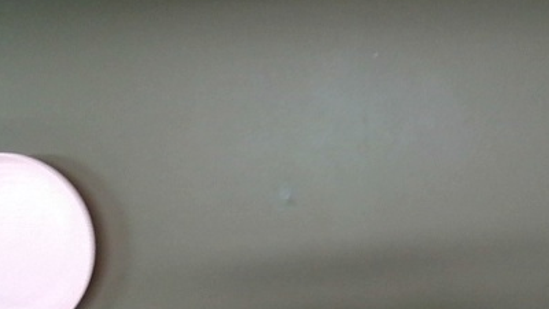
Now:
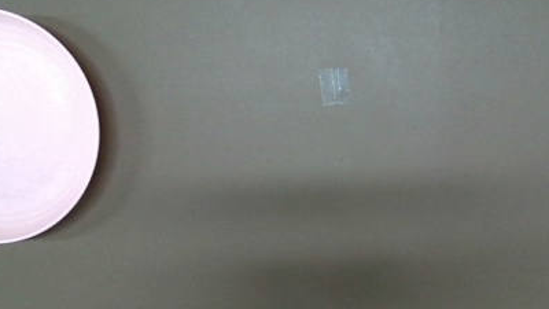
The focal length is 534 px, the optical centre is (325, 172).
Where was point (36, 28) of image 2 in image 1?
[41, 164]
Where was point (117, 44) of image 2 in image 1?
[106, 173]
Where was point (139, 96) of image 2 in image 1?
[125, 214]
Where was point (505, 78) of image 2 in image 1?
[421, 179]
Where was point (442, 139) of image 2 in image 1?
[375, 231]
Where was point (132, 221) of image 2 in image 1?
out of view
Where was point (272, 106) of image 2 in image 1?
[234, 214]
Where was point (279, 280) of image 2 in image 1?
out of view
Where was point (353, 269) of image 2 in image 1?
out of view
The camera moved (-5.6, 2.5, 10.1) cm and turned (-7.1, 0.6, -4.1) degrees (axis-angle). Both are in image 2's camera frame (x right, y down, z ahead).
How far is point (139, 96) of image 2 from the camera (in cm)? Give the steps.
Match in image 1: (125, 214)
Lens distortion: small
With the camera's turn undone = (125, 214) rotated by (7.1, -0.6, 4.1) degrees = (119, 133)
Parallax in y = 133 - 96 = 37 px
Pixels from centre = 133 - 172 = -39 px
Depth = (focal length * move down - pixels from centre * move ahead) / parallax = (534 * 2.5 - (-39) * 10.1) / 37 = (1335 - (-393.9)) / 37 = 1728.9 / 37 = 46.7 cm
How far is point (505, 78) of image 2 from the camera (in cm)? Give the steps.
Match in image 1: (421, 179)
Lens distortion: small
With the camera's turn undone = (421, 179) rotated by (7.1, -0.6, 4.1) degrees = (417, 119)
Parallax in x = 417 - 505 = -88 px
Pixels from centre = 417 - 325 = 92 px
Depth = (focal length * move right - pixels from centre * move ahead) / parallax = (534 * (-5.6) - 92 * 10.1) / (-88) = (-2990.4 - 929.2) / (-88) = -3919.6 / (-88) = 44.5 cm
